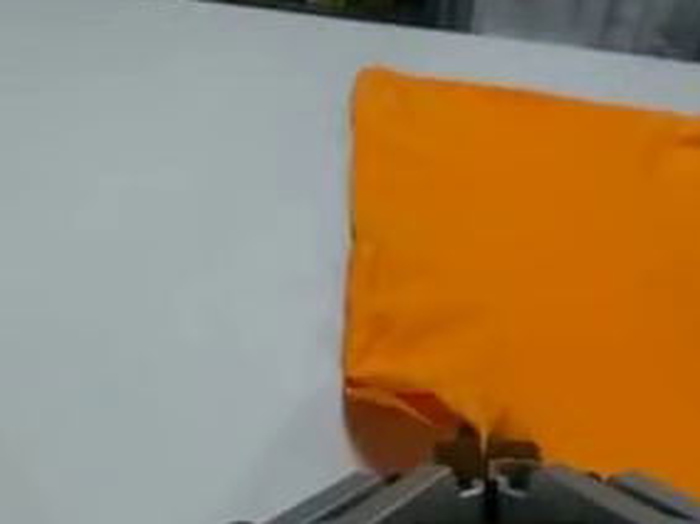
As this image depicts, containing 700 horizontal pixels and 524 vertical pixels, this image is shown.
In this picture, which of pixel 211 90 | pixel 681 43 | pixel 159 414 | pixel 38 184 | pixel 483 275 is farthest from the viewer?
pixel 681 43

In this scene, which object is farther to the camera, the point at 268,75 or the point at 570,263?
the point at 268,75

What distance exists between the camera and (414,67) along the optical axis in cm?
62.6

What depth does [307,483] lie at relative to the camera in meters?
0.28

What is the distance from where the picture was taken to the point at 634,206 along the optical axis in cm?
46.2

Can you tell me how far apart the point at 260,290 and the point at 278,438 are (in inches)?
3.58

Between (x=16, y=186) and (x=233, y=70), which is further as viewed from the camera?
(x=233, y=70)

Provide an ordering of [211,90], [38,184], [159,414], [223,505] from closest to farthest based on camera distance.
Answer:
[223,505]
[159,414]
[38,184]
[211,90]

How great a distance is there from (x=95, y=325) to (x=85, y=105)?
21.8cm

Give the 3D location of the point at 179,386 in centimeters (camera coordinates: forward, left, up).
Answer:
(31.6, 6.3, -4.7)

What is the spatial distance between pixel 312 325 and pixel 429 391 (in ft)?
0.23

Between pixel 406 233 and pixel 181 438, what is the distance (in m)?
0.17

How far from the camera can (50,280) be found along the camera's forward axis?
1.196 feet

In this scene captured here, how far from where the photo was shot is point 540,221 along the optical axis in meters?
0.44

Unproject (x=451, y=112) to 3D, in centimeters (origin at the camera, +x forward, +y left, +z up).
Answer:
(54.8, -7.0, 10.1)

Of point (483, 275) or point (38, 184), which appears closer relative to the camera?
point (483, 275)

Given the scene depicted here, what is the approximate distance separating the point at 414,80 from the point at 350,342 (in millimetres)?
303

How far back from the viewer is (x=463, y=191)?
1.502 ft

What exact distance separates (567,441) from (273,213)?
19.9 cm

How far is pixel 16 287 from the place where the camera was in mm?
359

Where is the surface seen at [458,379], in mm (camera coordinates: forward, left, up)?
(320, -44, -46)

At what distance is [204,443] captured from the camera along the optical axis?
0.29 metres

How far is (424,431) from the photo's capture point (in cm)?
30.7
